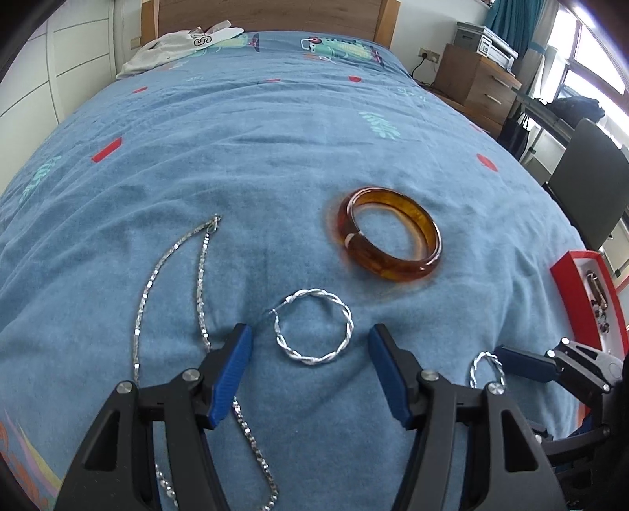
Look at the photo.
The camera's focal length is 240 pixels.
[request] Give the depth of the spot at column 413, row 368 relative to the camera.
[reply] 7.8 cm.
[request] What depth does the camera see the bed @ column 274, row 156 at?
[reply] 18.5 cm.
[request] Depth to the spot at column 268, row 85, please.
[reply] 31.8 cm.
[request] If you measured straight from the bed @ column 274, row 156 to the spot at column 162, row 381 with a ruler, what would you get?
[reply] 17.8 cm.
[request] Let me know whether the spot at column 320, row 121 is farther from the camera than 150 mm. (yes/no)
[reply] Yes.
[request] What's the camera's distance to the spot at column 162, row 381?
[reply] 8.8 cm.
